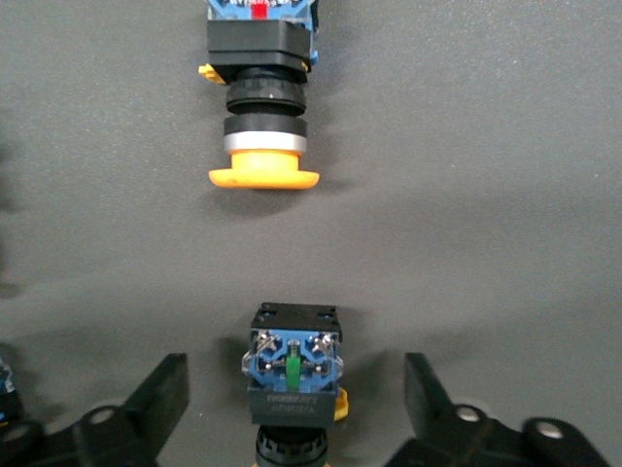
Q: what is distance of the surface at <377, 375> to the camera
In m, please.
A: approximately 0.165 m
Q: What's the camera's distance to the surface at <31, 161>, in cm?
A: approximately 15.3 cm
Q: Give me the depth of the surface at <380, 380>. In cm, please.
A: approximately 16.6 cm
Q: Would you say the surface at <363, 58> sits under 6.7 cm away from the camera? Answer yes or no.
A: no
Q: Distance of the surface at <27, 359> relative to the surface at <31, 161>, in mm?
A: approximately 87 mm
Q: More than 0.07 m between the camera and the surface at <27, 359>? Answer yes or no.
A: yes
